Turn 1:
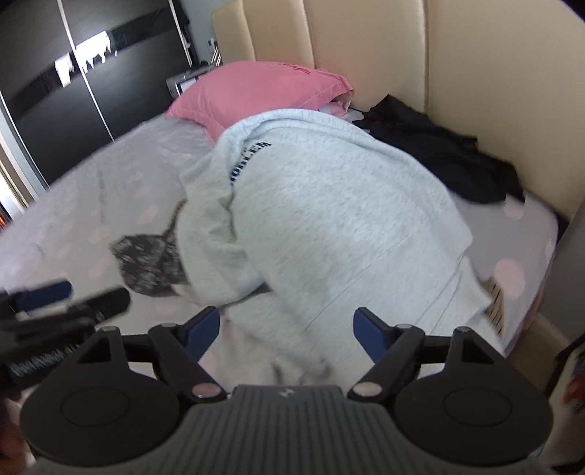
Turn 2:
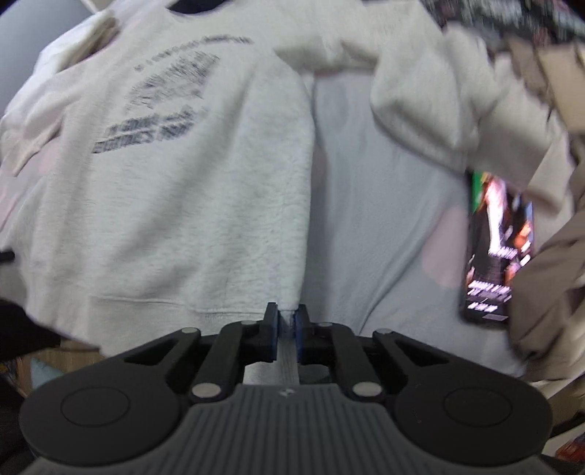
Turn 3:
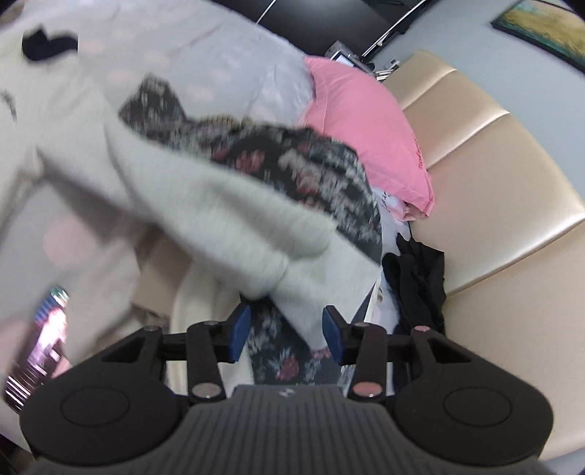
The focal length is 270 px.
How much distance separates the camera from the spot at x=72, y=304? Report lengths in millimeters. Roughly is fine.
It's about 195 mm away.
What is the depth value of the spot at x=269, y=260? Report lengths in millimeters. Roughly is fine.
Close to 193 mm.
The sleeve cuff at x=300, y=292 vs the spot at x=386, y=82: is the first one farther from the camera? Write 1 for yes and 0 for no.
0
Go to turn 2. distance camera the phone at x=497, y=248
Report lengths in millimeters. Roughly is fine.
I'd say 185 mm.
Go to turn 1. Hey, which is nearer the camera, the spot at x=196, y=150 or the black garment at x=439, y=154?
Looks like the black garment at x=439, y=154.
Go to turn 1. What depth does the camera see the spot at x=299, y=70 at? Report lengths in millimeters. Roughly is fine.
It's about 765 mm away.
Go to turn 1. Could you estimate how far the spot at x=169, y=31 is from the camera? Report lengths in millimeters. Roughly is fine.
I'd say 1659 mm.
